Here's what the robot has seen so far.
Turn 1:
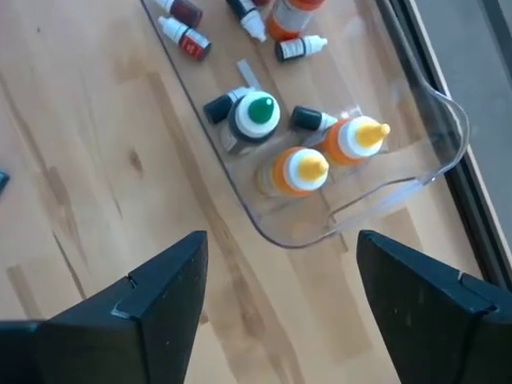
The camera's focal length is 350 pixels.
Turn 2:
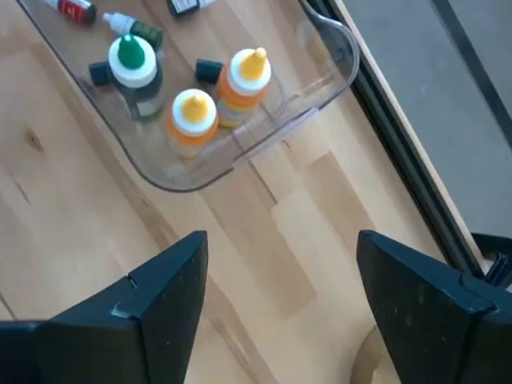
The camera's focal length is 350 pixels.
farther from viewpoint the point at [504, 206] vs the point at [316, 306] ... The point at [504, 206].
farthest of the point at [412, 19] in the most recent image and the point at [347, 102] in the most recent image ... The point at [412, 19] in the most recent image.
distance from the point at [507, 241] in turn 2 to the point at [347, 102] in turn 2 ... 23.4 cm.
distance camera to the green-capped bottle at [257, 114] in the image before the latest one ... 21.6 cm.
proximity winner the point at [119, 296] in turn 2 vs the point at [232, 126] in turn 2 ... The point at [119, 296] in turn 2.
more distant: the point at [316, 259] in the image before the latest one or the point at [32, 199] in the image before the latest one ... The point at [316, 259] in the image before the latest one.
